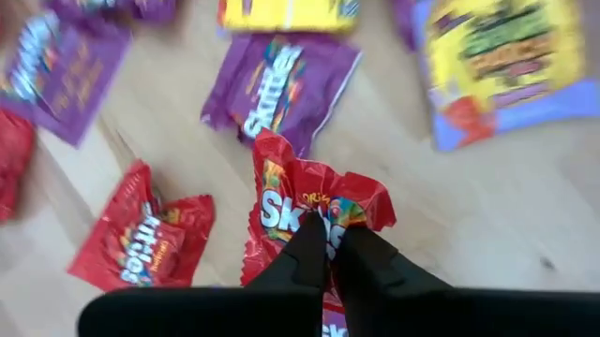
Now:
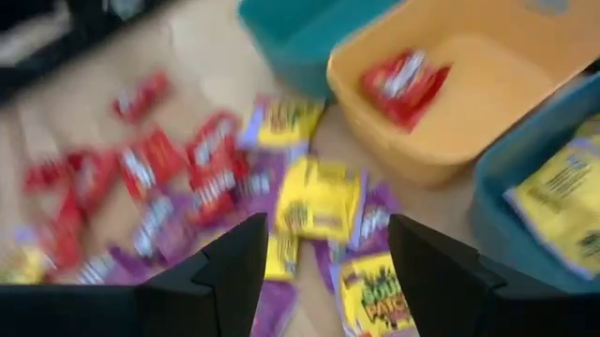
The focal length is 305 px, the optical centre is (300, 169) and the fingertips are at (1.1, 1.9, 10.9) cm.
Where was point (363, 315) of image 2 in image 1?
[460, 73]
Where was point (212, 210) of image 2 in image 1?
out of view
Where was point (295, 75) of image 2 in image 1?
out of view
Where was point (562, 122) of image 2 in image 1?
out of view
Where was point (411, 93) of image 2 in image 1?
out of view
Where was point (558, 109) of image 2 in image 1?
out of view
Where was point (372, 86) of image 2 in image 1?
out of view
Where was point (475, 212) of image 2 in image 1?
out of view
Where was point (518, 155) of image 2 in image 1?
out of view
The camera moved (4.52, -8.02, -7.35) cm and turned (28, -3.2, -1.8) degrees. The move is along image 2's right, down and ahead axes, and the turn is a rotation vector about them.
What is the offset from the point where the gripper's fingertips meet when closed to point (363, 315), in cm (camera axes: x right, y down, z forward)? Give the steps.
Same point in image 1: (460, 73)
Lens distortion: small
Corrected for the turn = (460, 73) rotated by (-28, 3.2, 1.8) degrees = (478, 231)
Parallax in x = 478 - 363 = 115 px
Pixels from centre = 478 - 300 = 178 px
Depth = (focal length * move right - pixels from centre * move ahead) / parallax = (305 * 4.52 - 178 * (-7.35)) / 115 = (1378.6 - (-1308.3)) / 115 = 2686.9 / 115 = 23.4 cm
Right of the camera = (x - centre x) * depth / focal length = (363 - 300) * 23.4 / 305 = 4.8 cm
Down from the camera = (y - centre y) * depth / focal length = (315 - 169) * 23.4 / 305 = 11.2 cm
From the fingertips = (right, down, depth) - fingertips = (4.8, 11.2, 23.4) - (1.1, 1.9, 10.9) = (3.7, 9.3, 12.5) cm
Would closing now pinch that exact spot? no
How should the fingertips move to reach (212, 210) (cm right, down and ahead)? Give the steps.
Same point in image 1: out of view, so can't triangulate
Depth ~ 28.2 cm
Right of the camera = (x - centre x) * depth / focal length = (212 - 300) * 28.2 / 305 = -8.1 cm
Down from the camera = (y - centre y) * depth / focal length = (210 - 169) * 28.2 / 305 = 3.8 cm
From the fingertips = (right, down, depth) - fingertips = (-8.1, 3.8, 28.2) - (1.1, 1.9, 10.9) = (-9.2, 1.9, 17.3) cm
Would closing now pinch that exact spot? no
